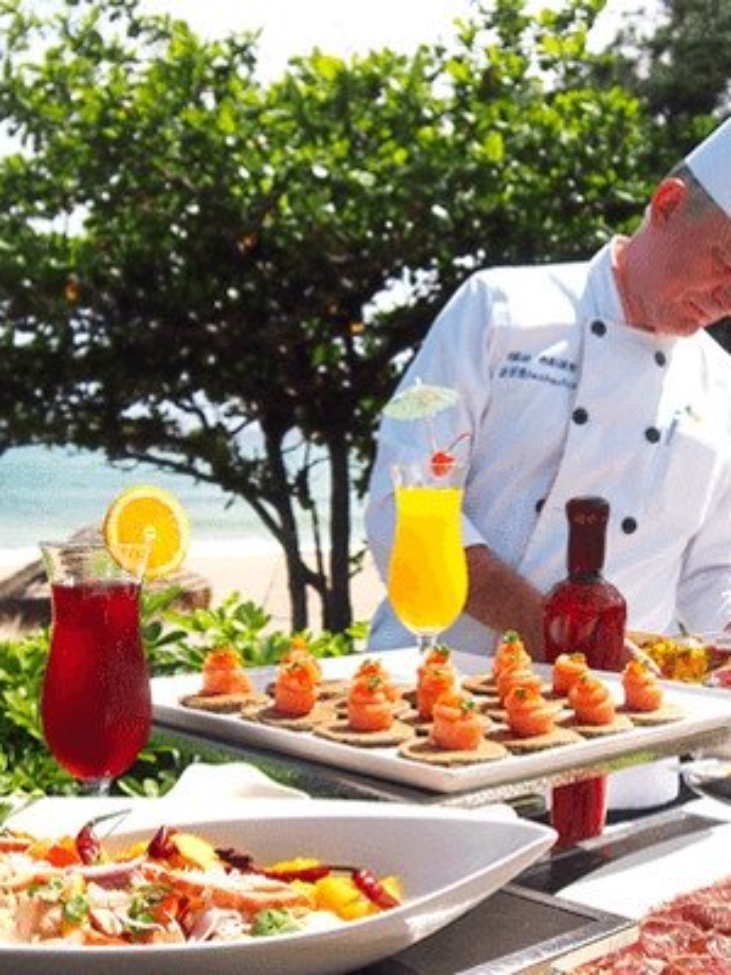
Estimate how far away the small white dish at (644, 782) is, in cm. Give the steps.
Edges: (607, 796), (681, 779)
Actual size ≈ 13.1 cm
Size in the image = √((681 − 607)² + (796 − 779)²) = 76 px
Focal length ≈ 1440 px
Depth = focal length × actual size ÷ size in the image = 1440 × 13.1 ÷ 76 = 248.2 cm
